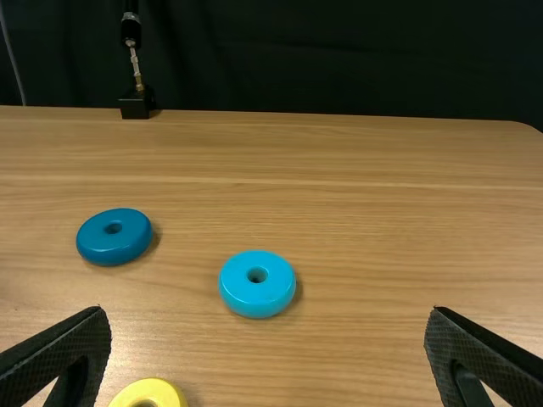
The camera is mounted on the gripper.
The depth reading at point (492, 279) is 29.5 cm.
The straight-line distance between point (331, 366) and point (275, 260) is 9.2 cm.
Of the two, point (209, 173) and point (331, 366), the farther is point (209, 173).
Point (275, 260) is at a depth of 28.1 cm.
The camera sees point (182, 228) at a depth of 34.2 cm.
